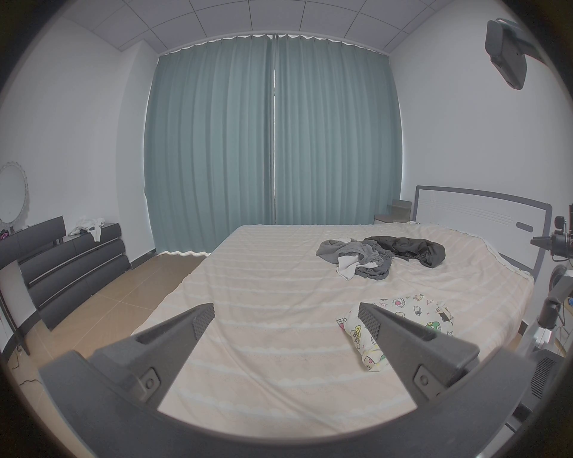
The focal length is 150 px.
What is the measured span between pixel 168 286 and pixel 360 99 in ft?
9.545

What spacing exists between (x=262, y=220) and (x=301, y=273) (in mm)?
1185

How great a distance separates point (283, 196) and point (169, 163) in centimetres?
144.0

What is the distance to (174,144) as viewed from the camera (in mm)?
1431

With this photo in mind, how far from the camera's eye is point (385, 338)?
2.50 inches

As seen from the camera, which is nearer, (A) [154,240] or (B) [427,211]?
(B) [427,211]

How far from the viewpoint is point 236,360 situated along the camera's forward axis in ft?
0.862

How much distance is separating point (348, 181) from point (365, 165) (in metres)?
0.308

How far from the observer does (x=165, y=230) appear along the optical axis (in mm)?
1697

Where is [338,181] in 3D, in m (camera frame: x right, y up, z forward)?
(0.598, 0.552, 1.688)

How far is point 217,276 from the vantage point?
0.613 metres

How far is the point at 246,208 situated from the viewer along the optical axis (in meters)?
1.701

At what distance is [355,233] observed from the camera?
1218mm

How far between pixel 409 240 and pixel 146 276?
7.385 feet

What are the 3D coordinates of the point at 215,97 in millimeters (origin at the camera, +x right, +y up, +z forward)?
(-801, 1499, 1335)

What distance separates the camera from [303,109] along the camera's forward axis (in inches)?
57.09

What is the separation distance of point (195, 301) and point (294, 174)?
1.512 m

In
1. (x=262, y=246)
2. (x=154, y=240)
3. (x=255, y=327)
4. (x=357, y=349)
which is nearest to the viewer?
(x=357, y=349)

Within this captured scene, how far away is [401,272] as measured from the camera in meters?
0.575

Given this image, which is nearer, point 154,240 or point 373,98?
point 373,98

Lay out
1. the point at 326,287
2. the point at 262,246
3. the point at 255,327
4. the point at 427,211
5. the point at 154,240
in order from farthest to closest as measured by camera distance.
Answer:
the point at 154,240
the point at 427,211
the point at 262,246
the point at 326,287
the point at 255,327

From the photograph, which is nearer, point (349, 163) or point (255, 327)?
point (255, 327)

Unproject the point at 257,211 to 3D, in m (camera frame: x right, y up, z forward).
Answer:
(-0.324, 0.199, 1.714)
